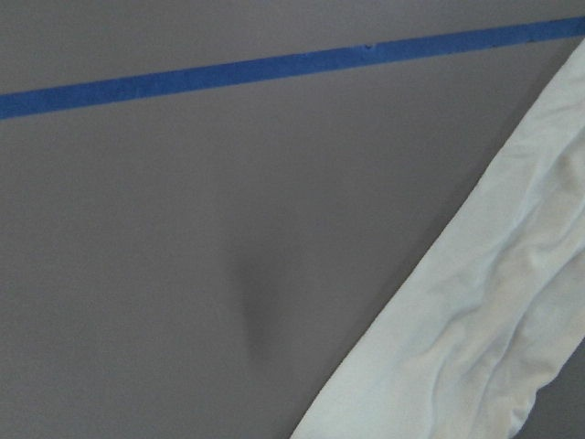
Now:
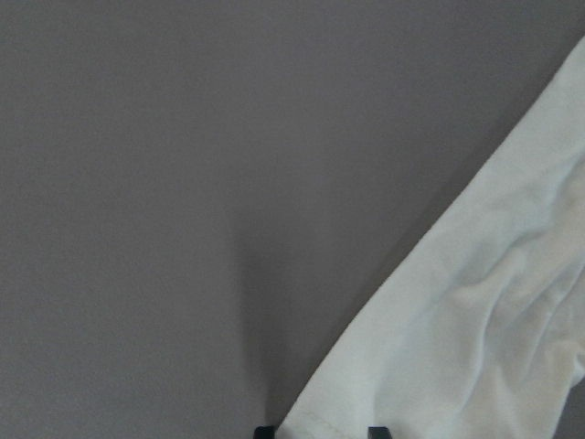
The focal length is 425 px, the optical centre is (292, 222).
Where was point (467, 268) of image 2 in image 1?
[415, 341]
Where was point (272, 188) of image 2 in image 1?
[256, 284]
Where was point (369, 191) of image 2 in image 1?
[333, 282]
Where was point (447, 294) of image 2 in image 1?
[400, 362]
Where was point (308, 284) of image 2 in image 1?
[287, 359]
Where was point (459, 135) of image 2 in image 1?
[402, 234]
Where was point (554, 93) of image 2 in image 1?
[476, 198]
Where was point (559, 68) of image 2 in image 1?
[481, 176]
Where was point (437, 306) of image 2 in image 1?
[392, 373]
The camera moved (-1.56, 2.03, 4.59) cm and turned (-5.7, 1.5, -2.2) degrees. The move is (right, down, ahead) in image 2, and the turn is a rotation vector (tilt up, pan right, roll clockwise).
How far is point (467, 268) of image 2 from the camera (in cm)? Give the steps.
In image 1: (415, 341)
Lens distortion: small
Corrected for the turn = (415, 341) rotated by (5.7, -1.5, 2.2) degrees = (397, 300)
Shift in x = 397 - 467 = -70 px
Pixels from centre = 397 - 292 = 105 px
Depth = (focal length * move right - pixels from centre * move ahead) / shift = (425 * (-1.56) - 105 * 4.59) / (-70) = (-663 - 481.95) / (-70) = -1144.95 / (-70) = 16.4 cm
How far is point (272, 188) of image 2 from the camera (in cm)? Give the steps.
In image 1: (256, 284)
Lens distortion: small
Corrected for the turn = (256, 284) rotated by (5.7, -1.5, 2.2) degrees = (244, 240)
Shift in y = 240 - 188 = 52 px
Pixels from centre = 240 - 222 = 18 px
Depth = (focal length * move down - pixels from centre * move ahead) / shift = (425 * 2.03 - 18 * 4.59) / 52 = (862.75 - 82.62) / 52 = 780.13 / 52 = 15.0 cm
